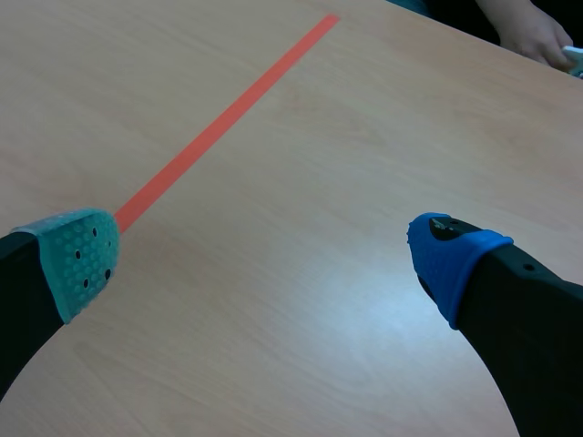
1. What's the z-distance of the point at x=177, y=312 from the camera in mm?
291 mm
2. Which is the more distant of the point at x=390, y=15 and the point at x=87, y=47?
the point at x=390, y=15
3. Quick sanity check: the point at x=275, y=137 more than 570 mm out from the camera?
no
